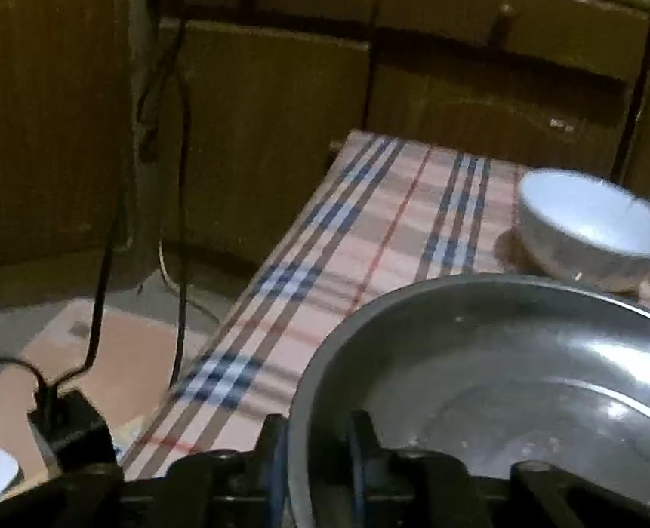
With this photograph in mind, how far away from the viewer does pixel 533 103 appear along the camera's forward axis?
0.738m

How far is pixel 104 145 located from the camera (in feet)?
3.086

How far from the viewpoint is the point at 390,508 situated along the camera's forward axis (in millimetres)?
99

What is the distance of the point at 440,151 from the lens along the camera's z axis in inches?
25.03

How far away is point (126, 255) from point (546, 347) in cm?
97.6

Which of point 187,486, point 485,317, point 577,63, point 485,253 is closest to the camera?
point 187,486

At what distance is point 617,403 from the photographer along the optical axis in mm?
216

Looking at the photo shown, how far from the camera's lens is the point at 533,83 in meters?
0.725

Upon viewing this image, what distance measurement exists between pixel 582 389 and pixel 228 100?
78.9cm

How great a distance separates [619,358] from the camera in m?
0.228

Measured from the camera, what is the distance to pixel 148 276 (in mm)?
1119

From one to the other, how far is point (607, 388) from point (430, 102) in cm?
63.9

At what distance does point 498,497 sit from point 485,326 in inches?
5.49

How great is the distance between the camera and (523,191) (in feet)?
1.299

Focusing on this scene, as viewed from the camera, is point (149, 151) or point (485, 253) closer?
point (485, 253)

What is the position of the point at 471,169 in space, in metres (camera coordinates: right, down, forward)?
(0.161, -0.106, 0.603)

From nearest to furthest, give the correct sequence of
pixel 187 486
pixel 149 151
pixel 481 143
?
1. pixel 187 486
2. pixel 481 143
3. pixel 149 151

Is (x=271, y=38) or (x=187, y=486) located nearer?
(x=187, y=486)

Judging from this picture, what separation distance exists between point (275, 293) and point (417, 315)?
0.163 metres

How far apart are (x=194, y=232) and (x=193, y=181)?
10.5 centimetres

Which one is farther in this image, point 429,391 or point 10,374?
point 10,374

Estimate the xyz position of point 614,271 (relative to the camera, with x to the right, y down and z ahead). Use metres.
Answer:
(0.201, 0.003, 0.355)

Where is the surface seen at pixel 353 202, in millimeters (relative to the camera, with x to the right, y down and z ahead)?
(25, -54, 490)
